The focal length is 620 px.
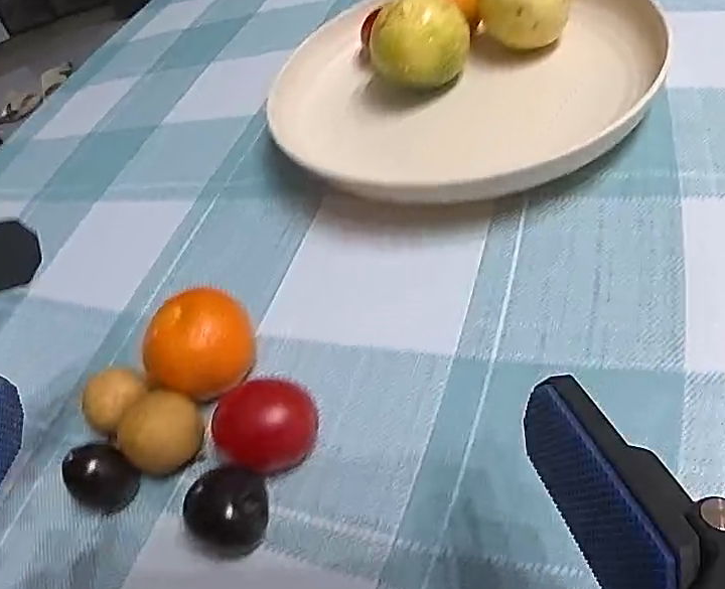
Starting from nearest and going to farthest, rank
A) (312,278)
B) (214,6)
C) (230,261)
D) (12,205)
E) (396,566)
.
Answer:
(396,566) < (312,278) < (230,261) < (12,205) < (214,6)

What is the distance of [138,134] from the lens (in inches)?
14.81

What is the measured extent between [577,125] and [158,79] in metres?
0.32

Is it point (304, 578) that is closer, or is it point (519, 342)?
point (304, 578)

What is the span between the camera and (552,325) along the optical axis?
194 millimetres

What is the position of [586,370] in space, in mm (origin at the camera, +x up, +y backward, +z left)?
(-24, -179, -68)

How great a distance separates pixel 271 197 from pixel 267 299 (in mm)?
63

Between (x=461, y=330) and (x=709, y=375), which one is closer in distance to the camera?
(x=709, y=375)

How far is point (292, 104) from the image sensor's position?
0.977 ft

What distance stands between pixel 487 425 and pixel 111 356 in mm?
157

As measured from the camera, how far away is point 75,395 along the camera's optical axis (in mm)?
236

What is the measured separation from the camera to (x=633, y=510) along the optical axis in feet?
0.26

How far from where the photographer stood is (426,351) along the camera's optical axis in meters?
0.20

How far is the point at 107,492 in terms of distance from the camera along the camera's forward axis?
18.3cm

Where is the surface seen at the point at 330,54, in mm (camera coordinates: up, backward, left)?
(133, -328, 16)

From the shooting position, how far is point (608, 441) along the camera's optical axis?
93 mm

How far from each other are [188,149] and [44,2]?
8.658ft

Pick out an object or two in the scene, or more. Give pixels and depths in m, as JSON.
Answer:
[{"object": "cream plate", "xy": [548, 131], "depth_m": 0.249}, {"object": "red tomato", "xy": [266, 425], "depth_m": 0.173}]
